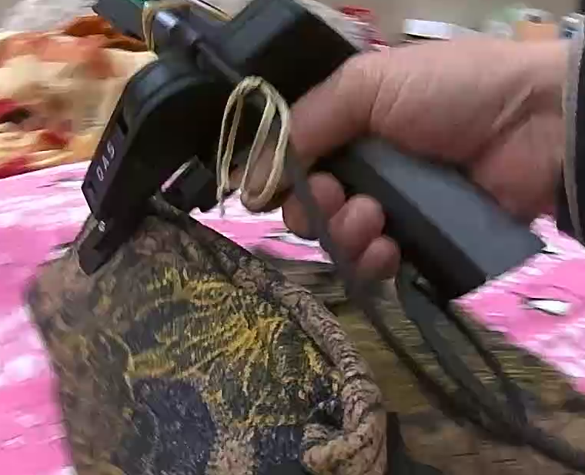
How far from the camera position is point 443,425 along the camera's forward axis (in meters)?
0.26

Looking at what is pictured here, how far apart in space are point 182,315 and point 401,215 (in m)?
0.08

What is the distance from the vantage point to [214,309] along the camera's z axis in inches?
6.25

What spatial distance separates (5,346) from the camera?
0.27 m

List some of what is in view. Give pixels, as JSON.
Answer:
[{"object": "brown-and-yellow patterned soft cloth garment", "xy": [202, 372]}]

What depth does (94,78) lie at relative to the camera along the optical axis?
0.72 metres

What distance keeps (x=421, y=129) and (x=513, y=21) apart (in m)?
1.78

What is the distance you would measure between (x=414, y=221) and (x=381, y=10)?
1522mm

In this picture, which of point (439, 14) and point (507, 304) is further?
point (439, 14)

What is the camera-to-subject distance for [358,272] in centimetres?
16.5

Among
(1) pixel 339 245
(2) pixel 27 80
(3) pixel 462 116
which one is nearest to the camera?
(3) pixel 462 116

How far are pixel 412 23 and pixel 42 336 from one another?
5.243ft

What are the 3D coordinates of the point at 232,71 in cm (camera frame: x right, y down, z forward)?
(-2.0, -5.4, 14.6)

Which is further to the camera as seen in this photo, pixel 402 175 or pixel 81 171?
pixel 81 171

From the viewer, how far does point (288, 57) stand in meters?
0.14

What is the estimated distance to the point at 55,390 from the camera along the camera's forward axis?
0.25 meters

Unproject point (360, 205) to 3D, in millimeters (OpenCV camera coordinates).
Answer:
(23, -11, 159)

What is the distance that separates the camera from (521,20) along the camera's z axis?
1.52 metres
